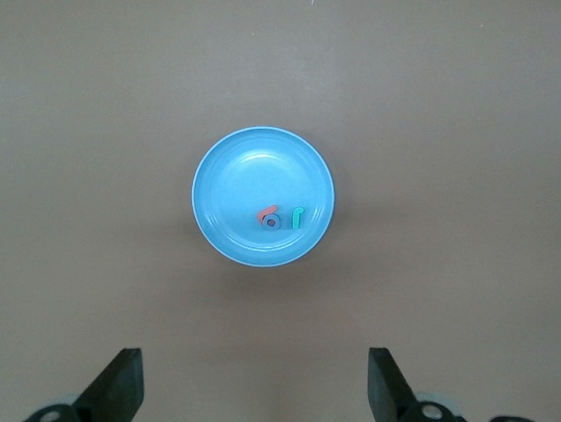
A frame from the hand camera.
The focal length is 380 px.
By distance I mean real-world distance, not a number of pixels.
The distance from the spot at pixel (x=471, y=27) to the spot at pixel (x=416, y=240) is 0.30 metres.
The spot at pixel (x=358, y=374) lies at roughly 0.61 metres from the camera.
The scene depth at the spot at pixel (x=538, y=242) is 0.57 metres.
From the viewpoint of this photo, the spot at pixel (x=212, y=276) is 0.58 metres away.
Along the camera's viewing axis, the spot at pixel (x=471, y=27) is 0.51 metres out.
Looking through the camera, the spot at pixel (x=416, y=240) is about 0.57 metres away.
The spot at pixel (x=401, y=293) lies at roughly 0.58 metres from the camera.
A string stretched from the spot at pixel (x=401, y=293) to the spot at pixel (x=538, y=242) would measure 0.22 metres.
